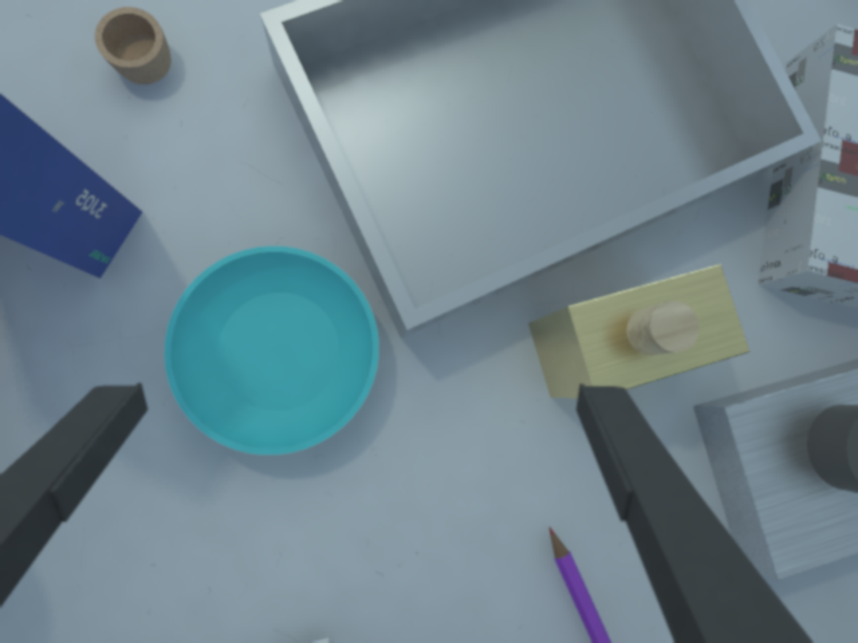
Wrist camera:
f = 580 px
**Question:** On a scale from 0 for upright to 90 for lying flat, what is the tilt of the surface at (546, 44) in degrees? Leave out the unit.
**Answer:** 90

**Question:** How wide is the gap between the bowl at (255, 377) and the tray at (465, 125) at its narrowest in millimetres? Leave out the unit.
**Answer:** 9

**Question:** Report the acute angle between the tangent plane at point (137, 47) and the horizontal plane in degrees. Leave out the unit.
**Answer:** 0

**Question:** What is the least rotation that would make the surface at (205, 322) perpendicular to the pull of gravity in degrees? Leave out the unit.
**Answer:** 37

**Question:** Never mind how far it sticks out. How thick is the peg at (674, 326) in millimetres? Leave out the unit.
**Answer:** 20

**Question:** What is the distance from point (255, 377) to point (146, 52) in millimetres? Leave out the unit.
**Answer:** 175

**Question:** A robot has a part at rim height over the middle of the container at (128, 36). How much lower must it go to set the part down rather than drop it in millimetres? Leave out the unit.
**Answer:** 15

